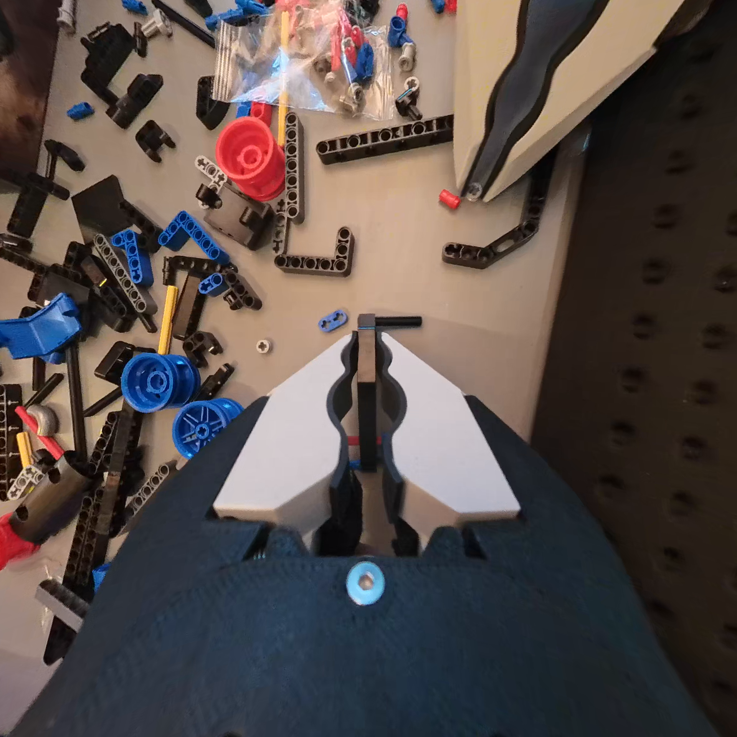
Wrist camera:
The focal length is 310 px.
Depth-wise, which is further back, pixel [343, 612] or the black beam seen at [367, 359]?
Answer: The black beam seen at [367, 359]
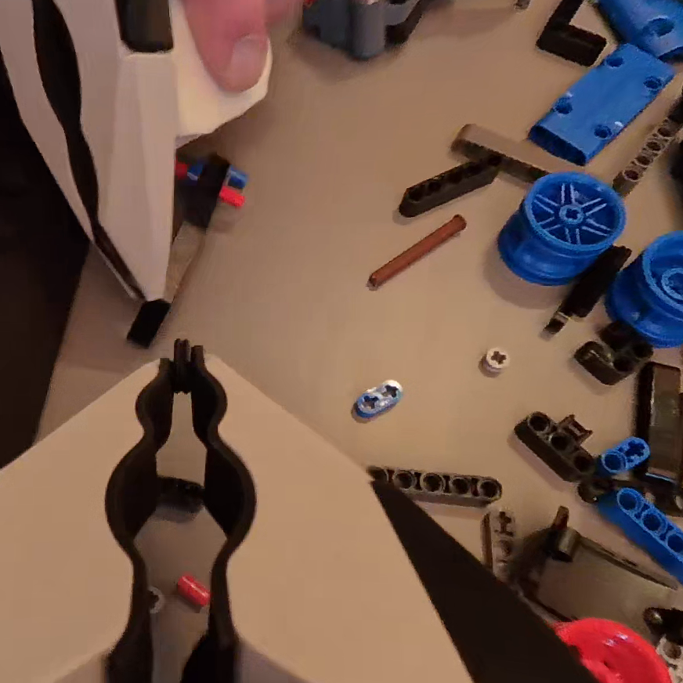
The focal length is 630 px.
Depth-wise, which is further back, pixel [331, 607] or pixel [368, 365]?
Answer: Pixel [368, 365]
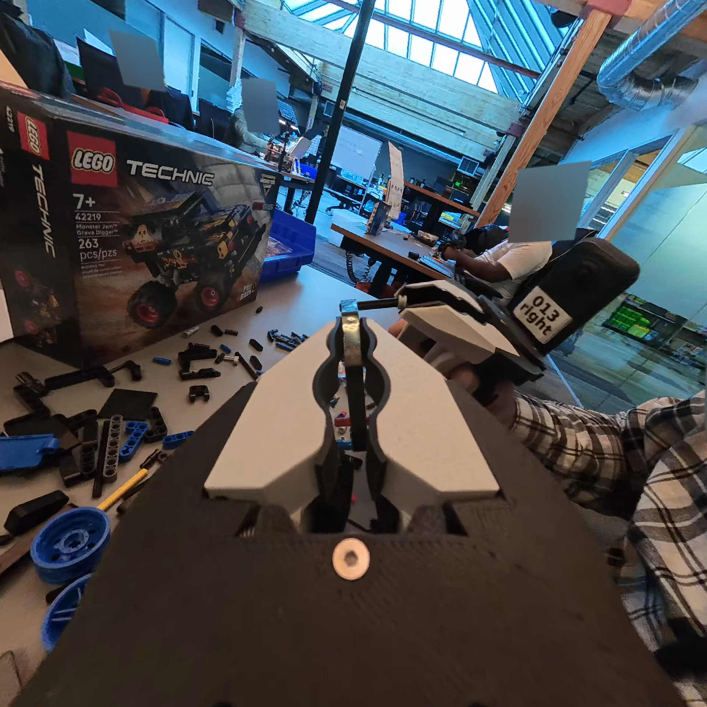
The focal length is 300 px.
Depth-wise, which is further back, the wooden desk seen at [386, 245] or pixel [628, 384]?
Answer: Pixel [628, 384]
